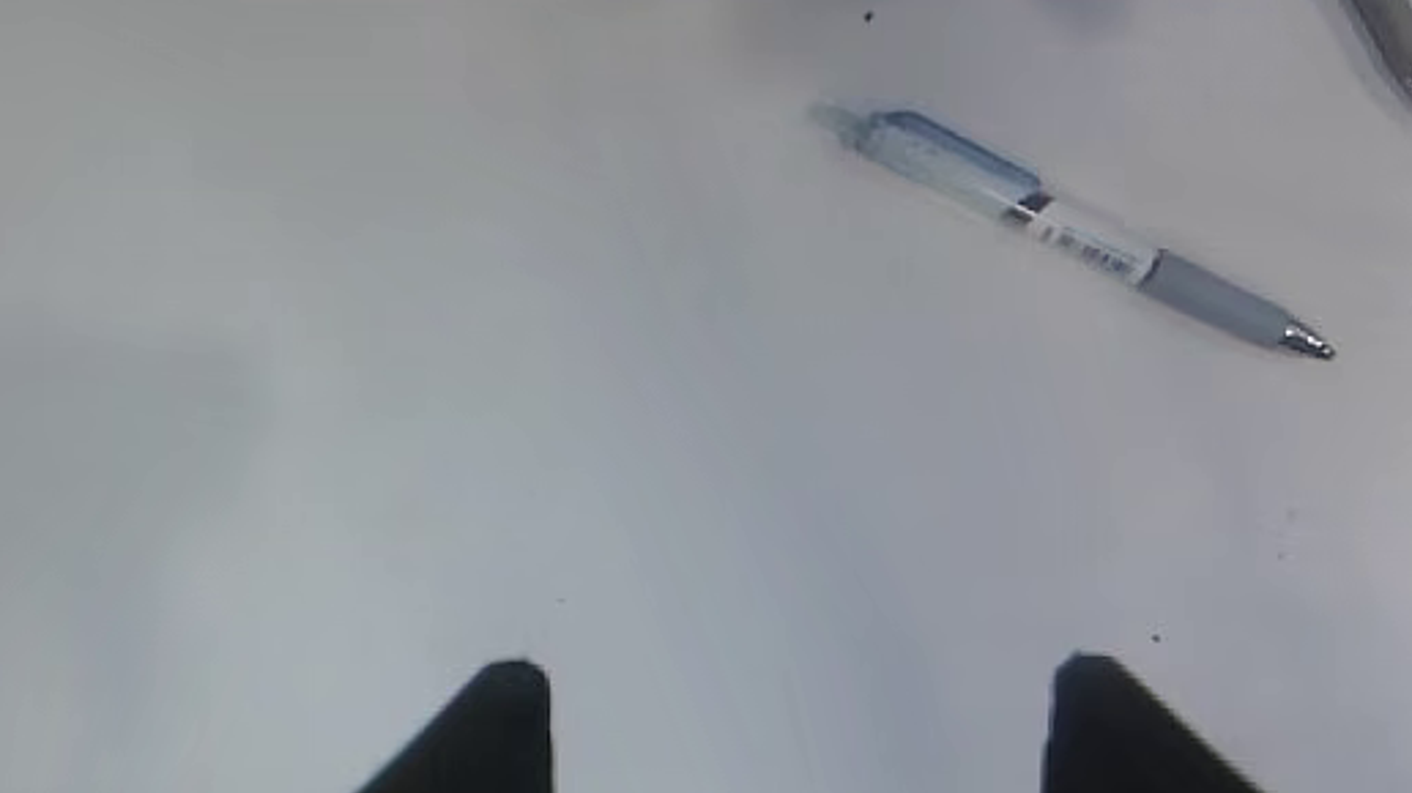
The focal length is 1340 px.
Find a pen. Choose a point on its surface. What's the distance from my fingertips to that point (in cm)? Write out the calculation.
Where the fingertips would meet: at (802, 756), depth ~ 12.0 cm
Pen: at (904, 143), depth ~ 34.8 cm
Ahead = object depth - fingertip depth = 34.8 - 12.0 = 22.8 cm
Right of the fingertips ~ 3.1 cm
Down from the fingertips ~ -9.9 cm
Straight-line distance = sqrt(ahead**2 + right**2 + down**2) = sqrt(22.8**2 + 3.1**2 + (-9.9)**2) = 25.0 cm
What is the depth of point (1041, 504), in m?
0.354
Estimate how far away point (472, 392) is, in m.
0.343
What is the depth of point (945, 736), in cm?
34.9
